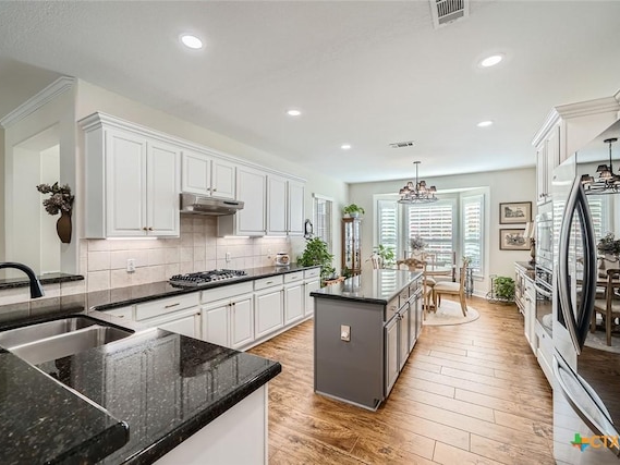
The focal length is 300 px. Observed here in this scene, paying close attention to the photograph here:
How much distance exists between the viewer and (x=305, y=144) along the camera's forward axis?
14.6 ft

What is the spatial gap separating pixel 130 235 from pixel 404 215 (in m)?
6.22

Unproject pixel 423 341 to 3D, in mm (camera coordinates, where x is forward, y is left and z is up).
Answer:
(3910, -1502, -1442)

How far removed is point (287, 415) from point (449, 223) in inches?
236

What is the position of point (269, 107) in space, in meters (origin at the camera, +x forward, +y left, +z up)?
(3.17, 0.43, 1.33)

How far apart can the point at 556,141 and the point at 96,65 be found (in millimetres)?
3993

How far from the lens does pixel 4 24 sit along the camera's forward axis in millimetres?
1959

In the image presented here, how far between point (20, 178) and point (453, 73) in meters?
4.65

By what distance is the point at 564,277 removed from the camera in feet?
4.92

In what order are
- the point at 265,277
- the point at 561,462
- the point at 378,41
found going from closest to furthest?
the point at 561,462 → the point at 378,41 → the point at 265,277

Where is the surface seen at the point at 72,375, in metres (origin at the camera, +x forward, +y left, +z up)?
(0.99, 0.78, -0.47)

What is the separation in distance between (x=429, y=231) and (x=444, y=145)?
3.16 metres

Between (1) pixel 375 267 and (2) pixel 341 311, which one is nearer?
(2) pixel 341 311

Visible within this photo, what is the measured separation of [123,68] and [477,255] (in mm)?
6844

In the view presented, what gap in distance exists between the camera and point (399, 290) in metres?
2.71

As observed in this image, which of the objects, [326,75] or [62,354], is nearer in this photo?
[62,354]

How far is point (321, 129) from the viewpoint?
3801 millimetres

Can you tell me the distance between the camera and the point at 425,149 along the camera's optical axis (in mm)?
4630

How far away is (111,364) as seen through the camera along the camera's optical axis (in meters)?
1.06

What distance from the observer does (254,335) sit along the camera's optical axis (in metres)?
3.62

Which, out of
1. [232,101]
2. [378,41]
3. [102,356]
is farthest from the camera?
[232,101]

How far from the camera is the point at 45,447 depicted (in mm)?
462

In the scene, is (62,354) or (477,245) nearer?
(62,354)
